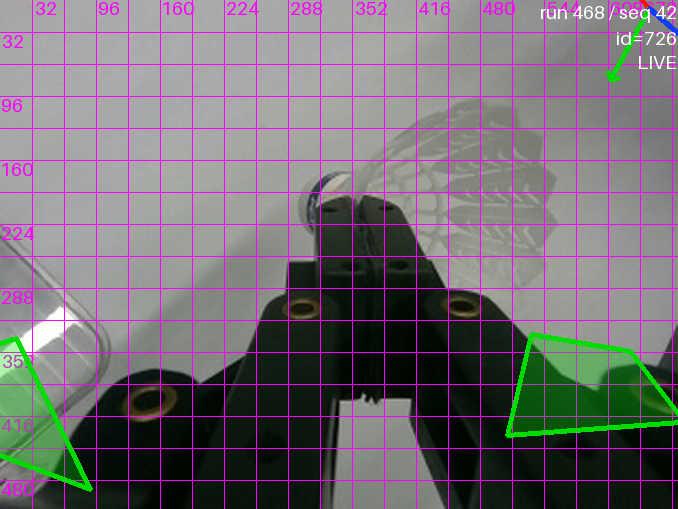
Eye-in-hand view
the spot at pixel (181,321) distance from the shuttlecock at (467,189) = 0.131m
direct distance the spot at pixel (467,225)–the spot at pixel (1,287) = 0.184m
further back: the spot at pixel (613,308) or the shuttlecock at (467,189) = The spot at pixel (613,308)
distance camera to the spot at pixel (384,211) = 0.117m
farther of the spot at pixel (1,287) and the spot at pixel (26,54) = The spot at pixel (26,54)
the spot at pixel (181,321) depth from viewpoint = 0.194m
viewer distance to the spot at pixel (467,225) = 0.127m
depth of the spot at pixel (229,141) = 0.238m
